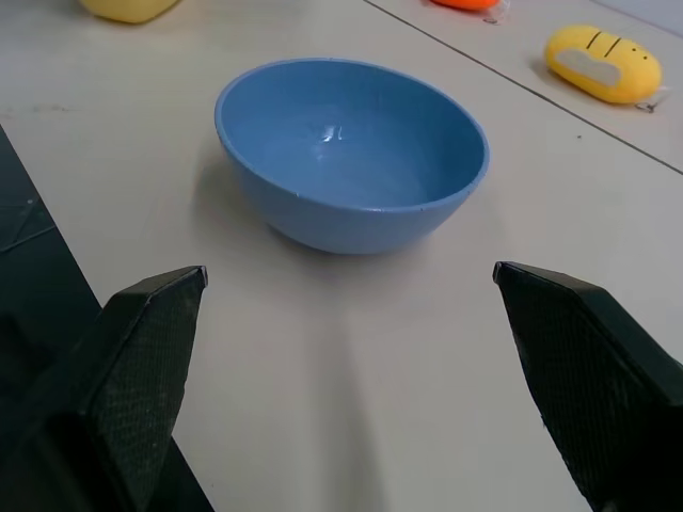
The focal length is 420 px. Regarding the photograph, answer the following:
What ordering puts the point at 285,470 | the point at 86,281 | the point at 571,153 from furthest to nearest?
the point at 571,153 → the point at 86,281 → the point at 285,470

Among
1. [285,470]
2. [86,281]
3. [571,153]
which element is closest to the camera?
[285,470]

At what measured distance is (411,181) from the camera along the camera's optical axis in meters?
0.252

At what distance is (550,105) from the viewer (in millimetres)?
375

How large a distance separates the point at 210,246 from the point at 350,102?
0.125 meters

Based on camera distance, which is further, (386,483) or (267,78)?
(267,78)

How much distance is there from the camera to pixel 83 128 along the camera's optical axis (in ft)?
0.875

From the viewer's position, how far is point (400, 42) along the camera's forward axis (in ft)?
1.436

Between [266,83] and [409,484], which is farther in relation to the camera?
[266,83]

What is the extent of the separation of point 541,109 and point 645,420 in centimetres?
37.3

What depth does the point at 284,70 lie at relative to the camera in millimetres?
238

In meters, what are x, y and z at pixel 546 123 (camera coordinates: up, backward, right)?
(0.111, -0.354, 0.180)

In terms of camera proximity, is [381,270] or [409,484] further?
[381,270]

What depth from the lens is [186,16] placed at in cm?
40.4

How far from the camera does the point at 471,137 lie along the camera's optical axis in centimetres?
22.3

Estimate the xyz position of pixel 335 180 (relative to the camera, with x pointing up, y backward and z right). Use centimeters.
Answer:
(4.4, -25.1, 0.1)

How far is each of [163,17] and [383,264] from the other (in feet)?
1.134

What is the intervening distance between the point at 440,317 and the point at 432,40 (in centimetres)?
36.9

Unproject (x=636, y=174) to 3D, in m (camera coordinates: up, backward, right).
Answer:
(0.060, -0.315, 0.229)

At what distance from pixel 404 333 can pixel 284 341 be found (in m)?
0.054

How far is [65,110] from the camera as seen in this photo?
0.915ft

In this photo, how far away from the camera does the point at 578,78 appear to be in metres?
0.397

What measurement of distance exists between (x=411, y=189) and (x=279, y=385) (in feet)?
0.459
